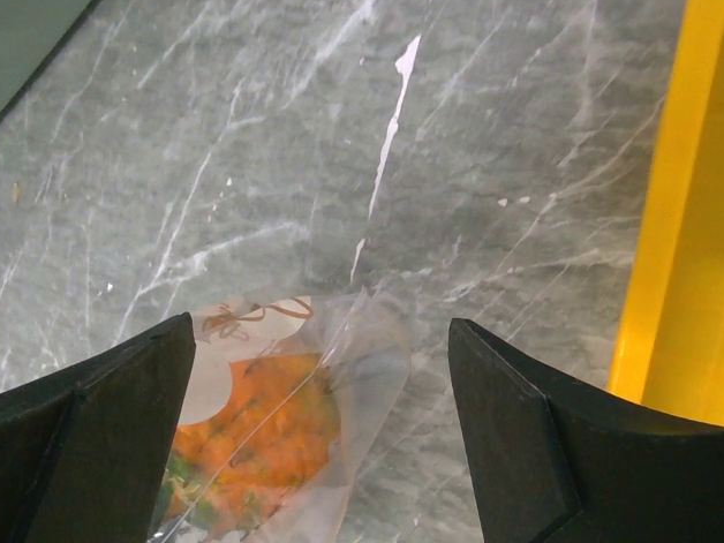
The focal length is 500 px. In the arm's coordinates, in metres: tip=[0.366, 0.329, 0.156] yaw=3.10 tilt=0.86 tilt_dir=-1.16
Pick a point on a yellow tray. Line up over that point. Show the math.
Yellow tray: at (717, 355)
Where the gripper would land: (450, 269)
Offset right in the image ≈ 0.123 m
Offset up in the image ≈ -0.032 m
Image right, in the arm's axes = (cos(yaw), sin(yaw)) = (cos(3.10), sin(3.10)) = (-0.999, 0.042)
Image up, in the arm's axes = (-sin(yaw), cos(yaw)) = (-0.042, -0.999)
Move = offset right · image right + offset up · image up = 0.123 · (-0.999, 0.042) + (-0.032) · (-0.042, -0.999) = (-0.122, 0.037) m
Target = tip + move = (0.366, 0.329) + (-0.122, 0.037) = (0.244, 0.366) m
Distance to move = √((-0.122)² + 0.037²) = 0.127 m
Lined up before the move (within 0.02 m)? 0.127 ≥ 0.02, so no
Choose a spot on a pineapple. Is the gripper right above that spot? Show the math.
Pineapple: at (258, 434)
Where the gripper would land: (450, 269)
Offset right in the image ≈ -0.056 m
Offset up in the image ≈ -0.064 m
Image right, in the arm's axes = (cos(yaw), sin(yaw)) = (cos(3.10), sin(3.10)) = (-0.999, 0.042)
Image up, in the arm's axes = (-sin(yaw), cos(yaw)) = (-0.042, -0.999)
Move = offset right · image right + offset up · image up = -0.056 · (-0.999, 0.042) + (-0.064) · (-0.042, -0.999) = (0.059, 0.062) m
Target = tip + move = (0.366, 0.329) + (0.059, 0.062) = (0.425, 0.391) m
Distance to move = √(0.059² + 0.062²) = 0.086 m
Lined up (within 0.02 m)? 0.086 ≥ 0.02, so no
